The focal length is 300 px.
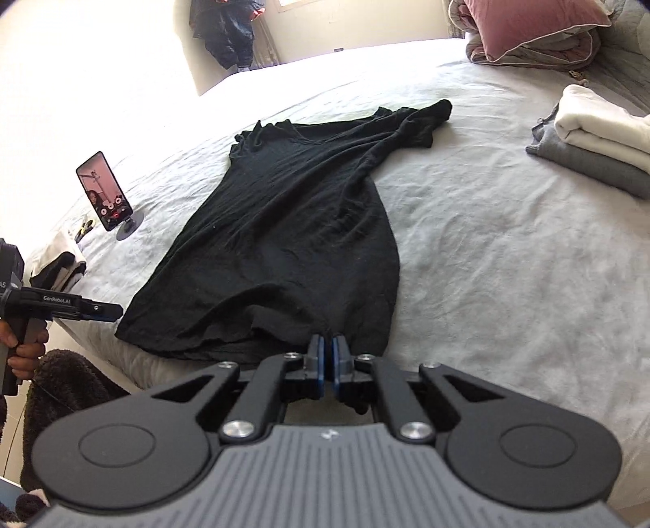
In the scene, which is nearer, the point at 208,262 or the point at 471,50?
the point at 208,262

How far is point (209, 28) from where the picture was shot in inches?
70.95

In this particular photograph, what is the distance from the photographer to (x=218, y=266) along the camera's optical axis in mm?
360

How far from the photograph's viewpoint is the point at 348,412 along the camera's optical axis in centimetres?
20.0

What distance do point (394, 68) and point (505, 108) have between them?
0.516m

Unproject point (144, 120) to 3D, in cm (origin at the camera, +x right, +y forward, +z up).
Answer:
(-135.2, 172.4, 109.9)

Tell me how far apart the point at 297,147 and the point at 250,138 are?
0.152m

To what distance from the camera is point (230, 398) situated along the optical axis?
0.078m

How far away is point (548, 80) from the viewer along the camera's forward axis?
20.88 inches

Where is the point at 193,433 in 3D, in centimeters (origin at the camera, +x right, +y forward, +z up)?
(-2.8, 5.2, -3.4)

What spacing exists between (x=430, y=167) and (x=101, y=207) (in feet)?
2.064

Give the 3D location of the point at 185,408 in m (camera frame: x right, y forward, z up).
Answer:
(-0.034, 0.060, -0.033)

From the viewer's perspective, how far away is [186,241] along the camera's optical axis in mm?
404

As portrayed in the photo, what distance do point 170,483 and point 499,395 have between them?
0.078 meters

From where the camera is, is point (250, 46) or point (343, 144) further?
point (250, 46)

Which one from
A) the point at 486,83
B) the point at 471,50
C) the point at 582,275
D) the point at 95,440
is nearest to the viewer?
the point at 95,440

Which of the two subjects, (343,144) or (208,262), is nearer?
(208,262)

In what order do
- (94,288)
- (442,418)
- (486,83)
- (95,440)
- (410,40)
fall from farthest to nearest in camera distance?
1. (410,40)
2. (486,83)
3. (94,288)
4. (442,418)
5. (95,440)

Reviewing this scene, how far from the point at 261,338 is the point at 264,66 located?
9.667 feet

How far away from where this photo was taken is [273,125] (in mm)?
611

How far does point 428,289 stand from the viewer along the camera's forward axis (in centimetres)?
25.9

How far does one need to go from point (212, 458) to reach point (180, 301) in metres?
0.331

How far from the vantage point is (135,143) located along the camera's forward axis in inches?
66.78
